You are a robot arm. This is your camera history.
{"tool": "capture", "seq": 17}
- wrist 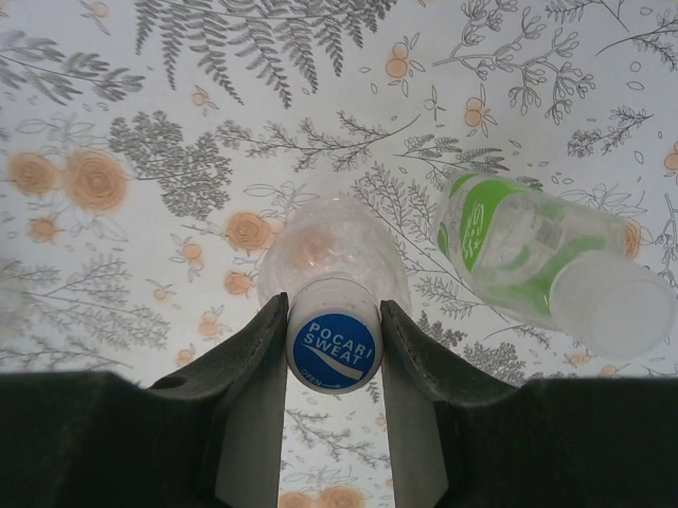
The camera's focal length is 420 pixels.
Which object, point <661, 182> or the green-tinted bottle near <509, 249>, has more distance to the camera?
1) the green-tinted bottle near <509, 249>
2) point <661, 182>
2) point <661, 182>
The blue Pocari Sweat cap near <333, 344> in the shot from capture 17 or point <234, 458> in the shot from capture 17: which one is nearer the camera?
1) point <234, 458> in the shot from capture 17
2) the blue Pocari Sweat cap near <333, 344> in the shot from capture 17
1) point <234, 458> in the shot from capture 17
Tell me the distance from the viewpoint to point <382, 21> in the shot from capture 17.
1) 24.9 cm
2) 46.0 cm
1) 24.9 cm
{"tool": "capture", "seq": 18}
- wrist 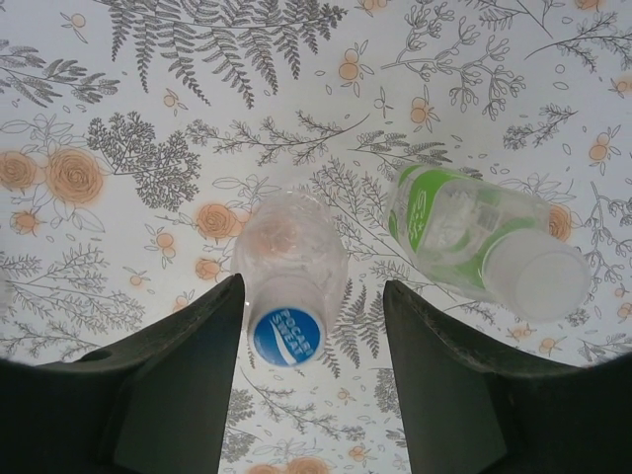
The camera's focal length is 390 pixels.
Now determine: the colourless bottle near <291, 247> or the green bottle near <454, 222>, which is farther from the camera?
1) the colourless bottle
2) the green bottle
1) the colourless bottle
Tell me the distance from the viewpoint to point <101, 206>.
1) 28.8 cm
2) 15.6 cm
1) 28.8 cm
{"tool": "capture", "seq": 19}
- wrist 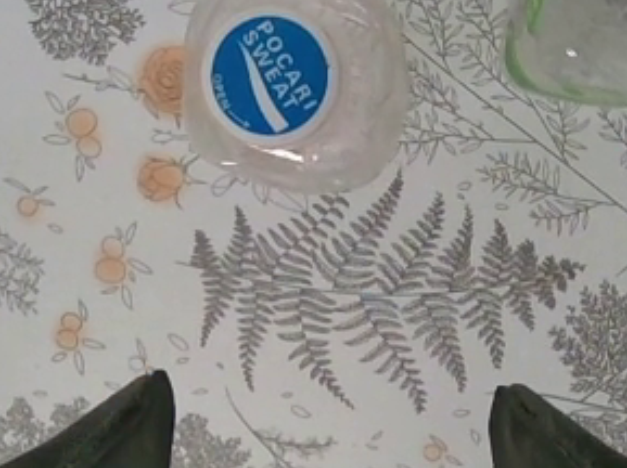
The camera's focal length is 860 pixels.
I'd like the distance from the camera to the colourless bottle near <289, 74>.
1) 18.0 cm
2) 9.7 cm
1) 18.0 cm
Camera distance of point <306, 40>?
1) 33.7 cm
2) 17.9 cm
2) 17.9 cm
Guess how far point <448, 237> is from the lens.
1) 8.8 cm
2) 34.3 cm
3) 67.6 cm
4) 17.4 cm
2) 34.3 cm
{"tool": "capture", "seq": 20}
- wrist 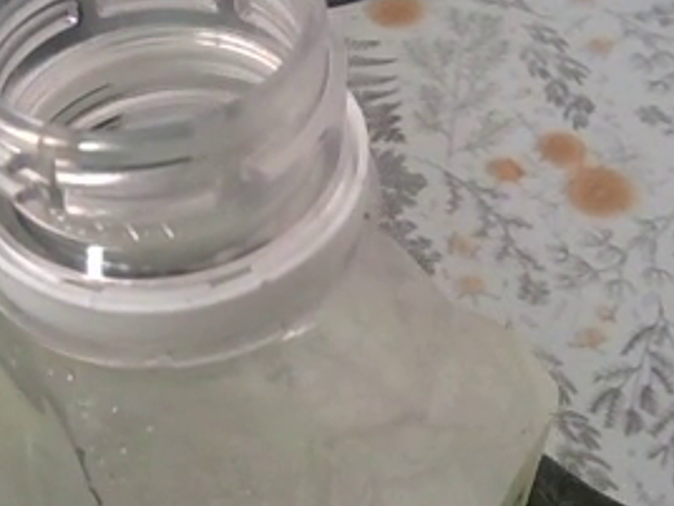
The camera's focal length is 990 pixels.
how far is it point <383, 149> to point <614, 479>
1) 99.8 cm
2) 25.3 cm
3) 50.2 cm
2) 25.3 cm
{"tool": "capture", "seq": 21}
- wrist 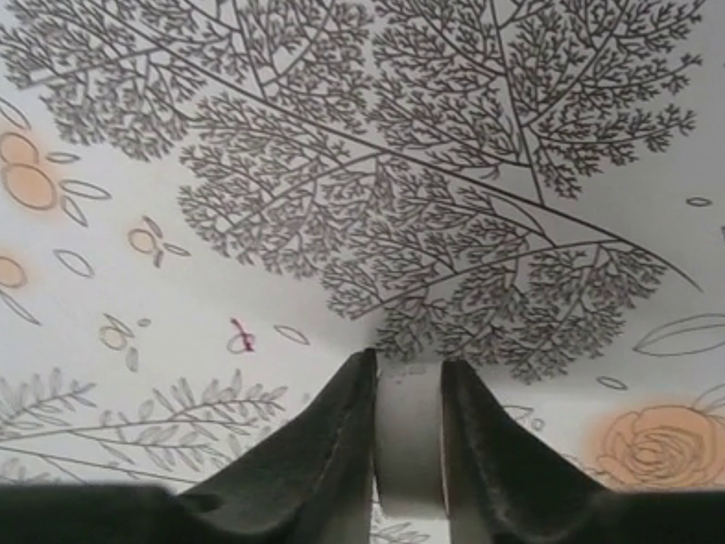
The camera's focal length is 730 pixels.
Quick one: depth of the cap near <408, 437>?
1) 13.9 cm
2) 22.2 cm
1) 13.9 cm
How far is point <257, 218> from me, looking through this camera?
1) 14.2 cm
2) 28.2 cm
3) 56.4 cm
1) 14.2 cm
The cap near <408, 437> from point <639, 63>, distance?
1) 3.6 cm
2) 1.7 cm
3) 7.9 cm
3) 7.9 cm
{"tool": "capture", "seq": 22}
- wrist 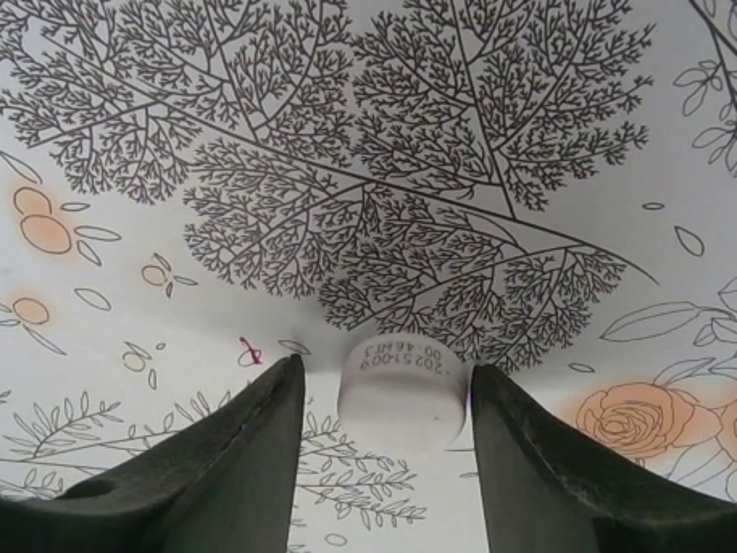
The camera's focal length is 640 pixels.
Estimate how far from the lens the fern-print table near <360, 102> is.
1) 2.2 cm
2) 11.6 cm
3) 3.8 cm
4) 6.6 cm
2) 11.6 cm
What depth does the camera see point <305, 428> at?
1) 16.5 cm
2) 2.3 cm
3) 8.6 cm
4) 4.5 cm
1) 16.5 cm
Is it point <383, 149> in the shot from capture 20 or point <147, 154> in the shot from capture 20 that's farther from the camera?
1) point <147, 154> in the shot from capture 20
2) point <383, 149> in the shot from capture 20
2) point <383, 149> in the shot from capture 20
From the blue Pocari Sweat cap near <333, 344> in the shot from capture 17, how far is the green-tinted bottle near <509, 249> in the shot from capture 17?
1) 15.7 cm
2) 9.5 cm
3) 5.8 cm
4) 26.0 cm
2) 9.5 cm
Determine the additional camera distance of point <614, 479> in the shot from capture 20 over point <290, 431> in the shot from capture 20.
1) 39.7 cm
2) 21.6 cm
1) 39.7 cm
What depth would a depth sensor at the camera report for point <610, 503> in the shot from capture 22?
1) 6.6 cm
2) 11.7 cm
1) 6.6 cm
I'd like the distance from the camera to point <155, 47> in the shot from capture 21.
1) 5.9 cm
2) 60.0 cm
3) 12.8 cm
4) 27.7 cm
3) 12.8 cm
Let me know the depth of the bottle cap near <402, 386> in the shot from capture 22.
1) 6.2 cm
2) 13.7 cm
2) 13.7 cm
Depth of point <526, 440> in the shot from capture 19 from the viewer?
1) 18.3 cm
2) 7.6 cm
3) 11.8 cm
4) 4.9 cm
3) 11.8 cm
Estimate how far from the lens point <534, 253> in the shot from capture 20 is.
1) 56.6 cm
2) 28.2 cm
1) 56.6 cm
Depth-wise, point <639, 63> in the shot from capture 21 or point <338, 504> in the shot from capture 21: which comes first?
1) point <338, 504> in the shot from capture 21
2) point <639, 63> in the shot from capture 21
1) point <338, 504> in the shot from capture 21
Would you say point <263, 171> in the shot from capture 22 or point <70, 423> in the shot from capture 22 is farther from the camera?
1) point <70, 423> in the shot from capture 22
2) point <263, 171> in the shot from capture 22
1) point <70, 423> in the shot from capture 22
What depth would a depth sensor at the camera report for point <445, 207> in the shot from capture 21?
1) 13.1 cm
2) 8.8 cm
1) 13.1 cm
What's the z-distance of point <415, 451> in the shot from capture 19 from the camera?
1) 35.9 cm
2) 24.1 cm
1) 35.9 cm
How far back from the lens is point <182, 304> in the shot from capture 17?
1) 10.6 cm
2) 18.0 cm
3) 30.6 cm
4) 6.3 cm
3) 30.6 cm
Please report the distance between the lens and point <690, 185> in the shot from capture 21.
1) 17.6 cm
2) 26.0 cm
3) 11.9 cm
3) 11.9 cm
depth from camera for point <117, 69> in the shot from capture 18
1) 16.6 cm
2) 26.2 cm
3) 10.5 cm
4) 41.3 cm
2) 26.2 cm
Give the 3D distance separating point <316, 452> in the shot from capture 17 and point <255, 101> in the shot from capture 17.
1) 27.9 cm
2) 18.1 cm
1) 27.9 cm
